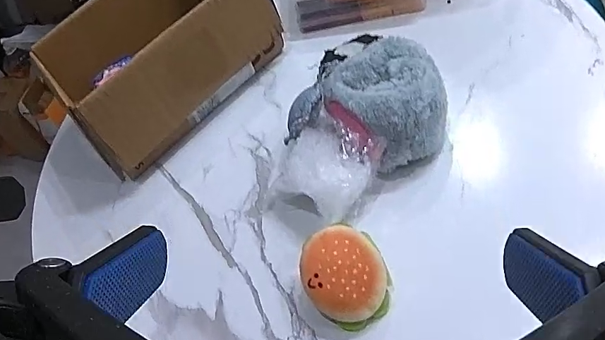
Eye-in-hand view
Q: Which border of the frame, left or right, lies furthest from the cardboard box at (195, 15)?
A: right
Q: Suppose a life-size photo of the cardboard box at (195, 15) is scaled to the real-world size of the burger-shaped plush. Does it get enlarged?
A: no
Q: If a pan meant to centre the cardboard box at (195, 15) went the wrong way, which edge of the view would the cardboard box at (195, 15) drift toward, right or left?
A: left
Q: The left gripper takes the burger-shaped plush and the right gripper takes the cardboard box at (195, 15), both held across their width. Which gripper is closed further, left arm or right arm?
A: left arm
